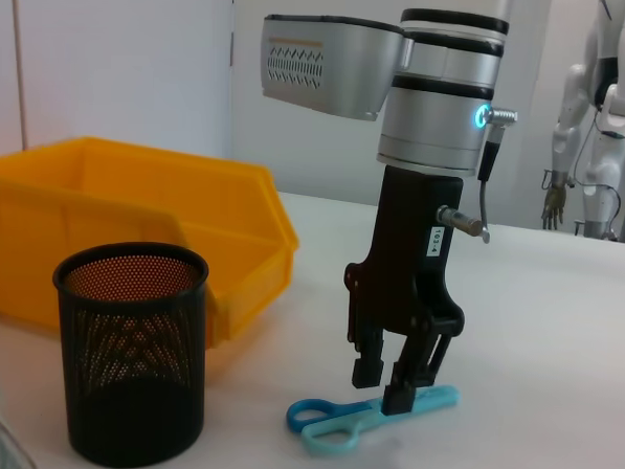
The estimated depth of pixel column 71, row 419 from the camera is 36cm.
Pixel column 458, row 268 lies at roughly 65cm from the camera.
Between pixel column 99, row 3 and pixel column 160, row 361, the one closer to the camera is pixel column 160, row 361.
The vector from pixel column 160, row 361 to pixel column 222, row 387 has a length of 10cm.
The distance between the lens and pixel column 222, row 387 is 43cm.
